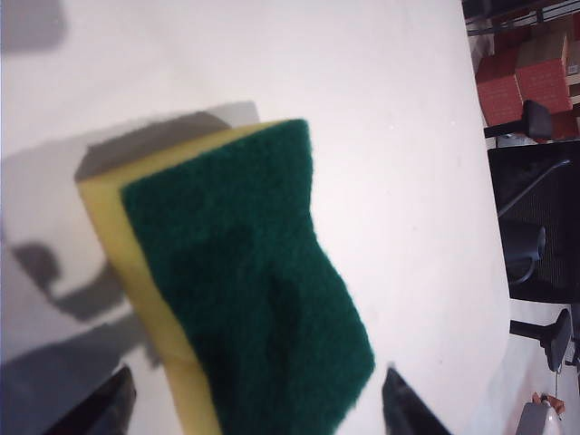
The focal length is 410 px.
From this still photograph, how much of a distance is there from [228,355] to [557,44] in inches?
107.00

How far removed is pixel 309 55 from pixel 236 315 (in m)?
0.125

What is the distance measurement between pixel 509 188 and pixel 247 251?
4.072 ft

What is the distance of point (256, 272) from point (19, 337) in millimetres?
59

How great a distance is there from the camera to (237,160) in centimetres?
11.3

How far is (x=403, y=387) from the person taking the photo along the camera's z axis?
0.088m

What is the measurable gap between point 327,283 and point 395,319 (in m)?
0.110

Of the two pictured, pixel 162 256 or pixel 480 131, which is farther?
pixel 480 131

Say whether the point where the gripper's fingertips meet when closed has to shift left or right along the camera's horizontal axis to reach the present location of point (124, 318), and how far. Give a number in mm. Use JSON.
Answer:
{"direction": "left", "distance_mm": 39}

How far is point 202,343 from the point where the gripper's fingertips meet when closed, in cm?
2.0

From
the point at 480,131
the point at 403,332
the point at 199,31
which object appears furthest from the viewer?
the point at 480,131

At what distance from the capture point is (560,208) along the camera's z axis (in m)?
1.150

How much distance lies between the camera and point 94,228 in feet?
0.360

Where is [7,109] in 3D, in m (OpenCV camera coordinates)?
(-0.068, -0.025, 0.096)

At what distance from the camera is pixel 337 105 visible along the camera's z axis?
0.200 meters

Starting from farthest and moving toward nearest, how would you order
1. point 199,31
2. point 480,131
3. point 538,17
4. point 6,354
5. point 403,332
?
point 538,17 → point 480,131 → point 403,332 → point 199,31 → point 6,354

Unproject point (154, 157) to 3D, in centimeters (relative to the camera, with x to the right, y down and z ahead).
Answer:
(-4.1, -1.8, 11.9)

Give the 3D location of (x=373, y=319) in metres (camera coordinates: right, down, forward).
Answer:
(0.040, 0.053, 0.218)

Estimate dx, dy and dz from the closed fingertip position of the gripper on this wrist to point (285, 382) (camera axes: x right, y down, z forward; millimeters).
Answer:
(5, 11, 29)

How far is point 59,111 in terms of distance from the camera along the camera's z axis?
10.4 cm

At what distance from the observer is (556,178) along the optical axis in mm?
1132

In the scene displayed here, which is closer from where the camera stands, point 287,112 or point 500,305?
point 287,112

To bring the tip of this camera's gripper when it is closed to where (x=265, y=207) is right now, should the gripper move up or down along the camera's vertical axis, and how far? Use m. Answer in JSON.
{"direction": "up", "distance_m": 0.041}

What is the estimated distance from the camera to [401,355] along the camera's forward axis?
239 millimetres

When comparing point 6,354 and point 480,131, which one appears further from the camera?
point 480,131

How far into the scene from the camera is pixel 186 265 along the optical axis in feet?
0.335

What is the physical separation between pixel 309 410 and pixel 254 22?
141mm
